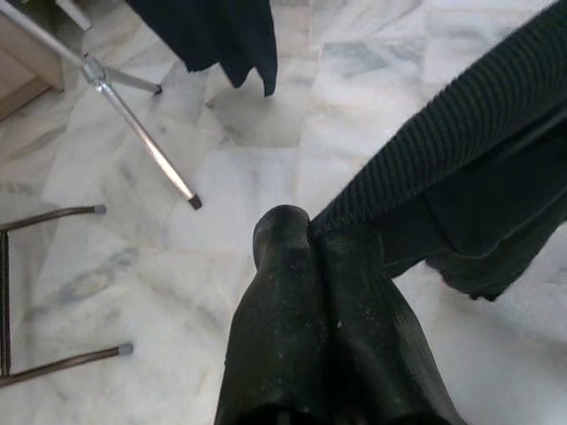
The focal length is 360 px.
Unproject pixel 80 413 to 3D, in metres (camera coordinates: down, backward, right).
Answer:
(0.447, -0.794, -0.462)

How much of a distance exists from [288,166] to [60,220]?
66.0 cm

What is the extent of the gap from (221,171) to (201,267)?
0.804 feet

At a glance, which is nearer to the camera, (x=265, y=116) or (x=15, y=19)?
(x=15, y=19)

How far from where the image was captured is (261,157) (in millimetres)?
871

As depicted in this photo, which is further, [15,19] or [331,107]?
[331,107]

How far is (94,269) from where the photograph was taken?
88.6 centimetres

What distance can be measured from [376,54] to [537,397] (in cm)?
77.6

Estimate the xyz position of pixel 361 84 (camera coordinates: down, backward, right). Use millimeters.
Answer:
(-317, -864, 184)

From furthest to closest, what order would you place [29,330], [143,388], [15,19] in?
[29,330]
[143,388]
[15,19]

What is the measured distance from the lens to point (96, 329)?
83.3 cm

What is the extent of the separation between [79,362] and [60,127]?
764 mm

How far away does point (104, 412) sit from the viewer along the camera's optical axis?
77.6cm

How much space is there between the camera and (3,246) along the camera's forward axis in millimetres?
827

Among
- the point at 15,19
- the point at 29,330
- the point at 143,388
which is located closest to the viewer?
the point at 15,19

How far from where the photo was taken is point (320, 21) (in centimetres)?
97.9

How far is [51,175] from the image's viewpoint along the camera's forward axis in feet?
3.458

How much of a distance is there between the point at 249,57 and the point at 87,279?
66.3 centimetres

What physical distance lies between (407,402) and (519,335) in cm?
64.1

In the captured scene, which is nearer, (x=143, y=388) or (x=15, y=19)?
(x=15, y=19)

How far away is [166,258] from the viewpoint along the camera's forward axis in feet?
2.759

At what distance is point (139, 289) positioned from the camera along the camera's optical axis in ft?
2.726

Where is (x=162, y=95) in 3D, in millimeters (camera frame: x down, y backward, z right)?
(-355, -1051, -365)
